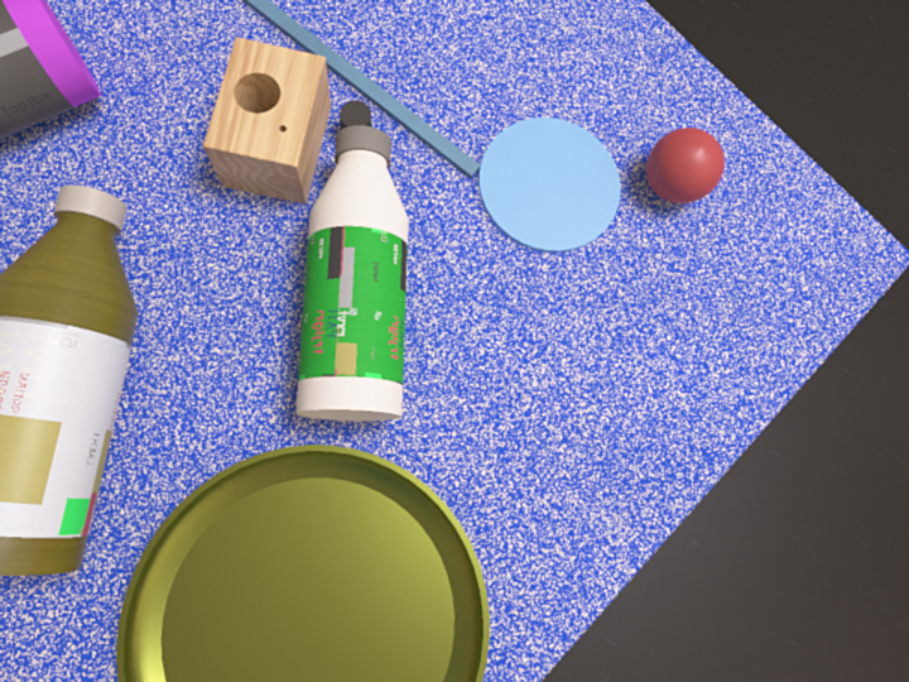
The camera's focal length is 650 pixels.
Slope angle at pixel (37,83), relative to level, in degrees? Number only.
66
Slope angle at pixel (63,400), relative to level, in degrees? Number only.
41
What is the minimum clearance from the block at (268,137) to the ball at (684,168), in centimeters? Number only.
19
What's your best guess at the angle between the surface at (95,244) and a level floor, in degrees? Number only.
50
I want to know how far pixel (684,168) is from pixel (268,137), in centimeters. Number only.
22
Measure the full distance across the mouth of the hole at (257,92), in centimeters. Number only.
2
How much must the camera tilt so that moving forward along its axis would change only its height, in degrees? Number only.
14
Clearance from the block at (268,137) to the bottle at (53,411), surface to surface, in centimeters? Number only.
5
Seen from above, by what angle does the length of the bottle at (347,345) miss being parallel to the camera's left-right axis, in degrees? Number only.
89
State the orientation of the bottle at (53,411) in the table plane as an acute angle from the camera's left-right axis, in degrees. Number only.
84
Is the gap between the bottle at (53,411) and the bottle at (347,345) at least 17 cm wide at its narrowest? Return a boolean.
False
